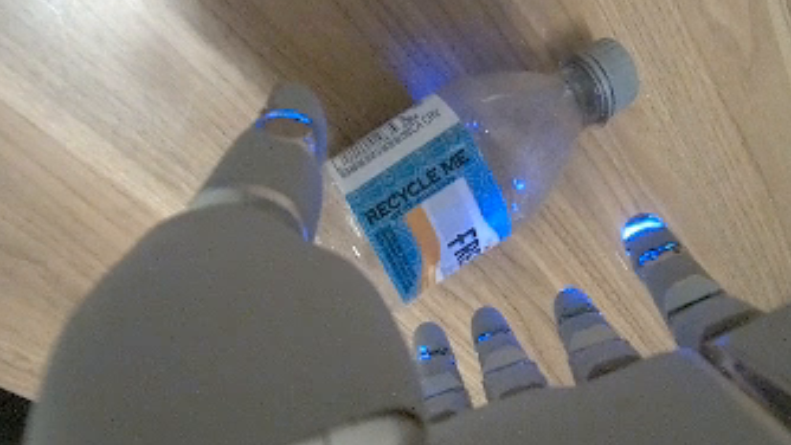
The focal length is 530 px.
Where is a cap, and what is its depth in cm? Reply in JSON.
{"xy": [602, 62], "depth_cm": 21.5}
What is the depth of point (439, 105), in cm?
20.2
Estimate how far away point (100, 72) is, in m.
0.20
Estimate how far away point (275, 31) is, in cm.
20.9
